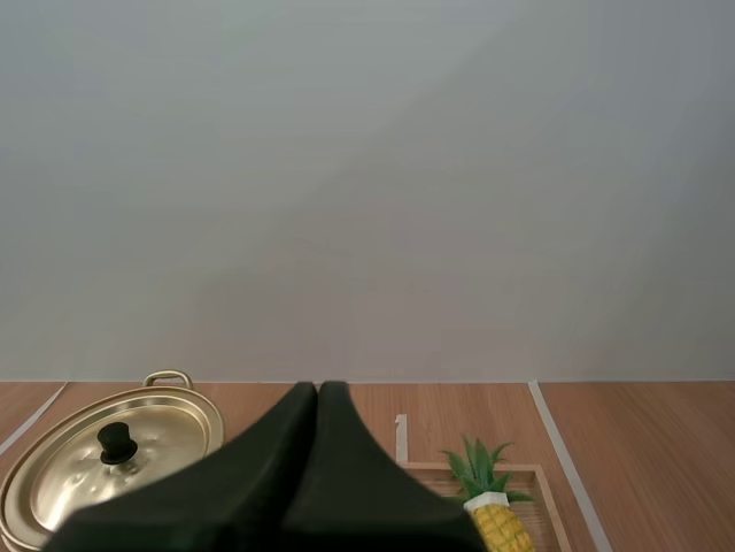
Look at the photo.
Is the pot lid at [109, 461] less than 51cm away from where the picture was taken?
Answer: yes
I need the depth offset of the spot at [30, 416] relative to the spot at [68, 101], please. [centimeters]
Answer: 9.5
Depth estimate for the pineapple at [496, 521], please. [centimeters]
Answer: 31.5
